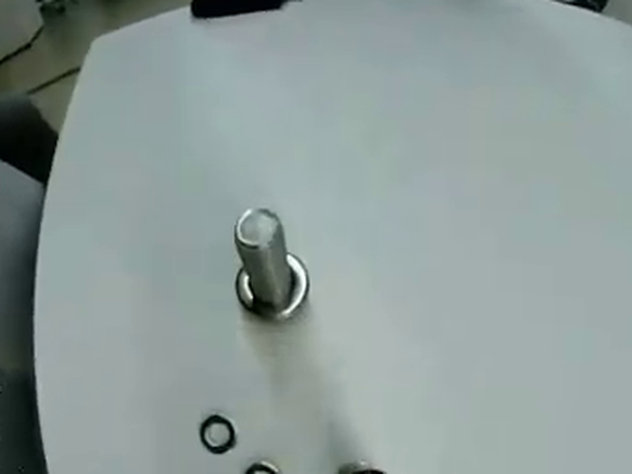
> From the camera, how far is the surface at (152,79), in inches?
12.9 in
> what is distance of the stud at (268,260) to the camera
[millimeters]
153 mm
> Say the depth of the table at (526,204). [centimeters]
23.9 cm
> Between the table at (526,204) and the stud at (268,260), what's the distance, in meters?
0.187 m
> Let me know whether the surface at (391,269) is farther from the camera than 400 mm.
no
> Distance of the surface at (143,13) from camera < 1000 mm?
no
